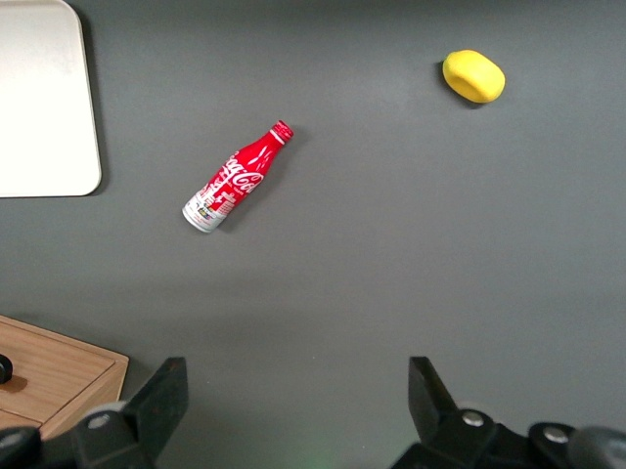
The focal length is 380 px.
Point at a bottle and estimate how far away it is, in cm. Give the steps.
Position in the image: (242, 173)
Opposite edges: (192, 224), (288, 126)
Apparent size = sqrt((288 - 192)**2 + (224 - 126)**2) = 137 px
Actual size ~ 19.0 cm
Depth = focal length * actual size / apparent size = 380 * 19.0 / 137 = 52.7 cm
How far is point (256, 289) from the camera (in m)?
0.583
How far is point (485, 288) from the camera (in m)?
0.577
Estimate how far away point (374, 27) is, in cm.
51.6
